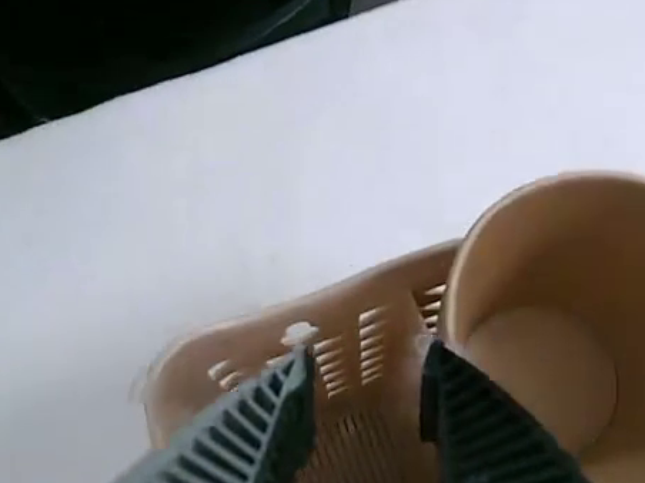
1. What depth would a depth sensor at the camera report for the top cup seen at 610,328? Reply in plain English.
The top cup seen at 610,328 lies at roughly 20.6cm from the camera.
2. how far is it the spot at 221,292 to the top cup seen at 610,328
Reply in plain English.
The 3D distance between the spot at 221,292 and the top cup seen at 610,328 comes to 19.4cm.
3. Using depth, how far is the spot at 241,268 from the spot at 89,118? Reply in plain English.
As the crow flies, the spot at 241,268 to the spot at 89,118 is 13.3cm.
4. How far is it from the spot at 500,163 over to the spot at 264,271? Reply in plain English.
Going straight from the spot at 500,163 to the spot at 264,271 covers 14.4cm.
